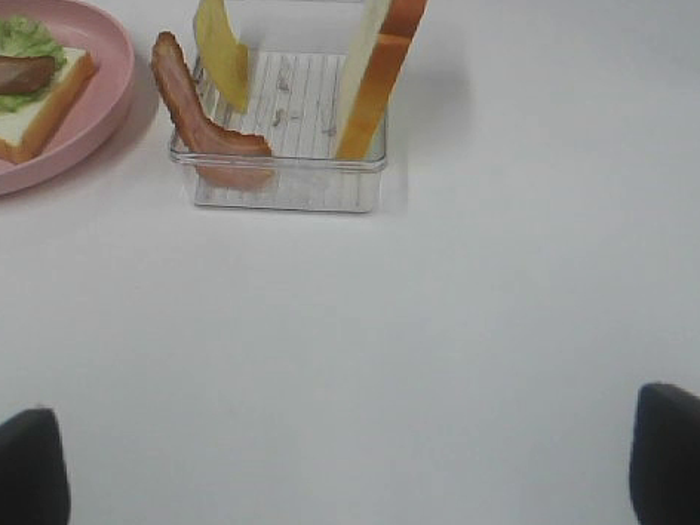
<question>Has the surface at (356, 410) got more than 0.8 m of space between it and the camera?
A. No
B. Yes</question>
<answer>A</answer>
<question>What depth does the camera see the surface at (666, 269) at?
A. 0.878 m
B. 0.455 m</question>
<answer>B</answer>
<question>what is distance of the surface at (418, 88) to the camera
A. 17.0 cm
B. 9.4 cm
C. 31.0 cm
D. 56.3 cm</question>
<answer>D</answer>
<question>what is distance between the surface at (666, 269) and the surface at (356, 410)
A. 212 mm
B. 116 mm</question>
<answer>A</answer>
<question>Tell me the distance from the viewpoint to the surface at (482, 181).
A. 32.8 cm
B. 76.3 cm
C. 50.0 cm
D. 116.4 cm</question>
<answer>C</answer>
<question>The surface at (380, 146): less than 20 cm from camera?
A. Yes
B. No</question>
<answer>B</answer>
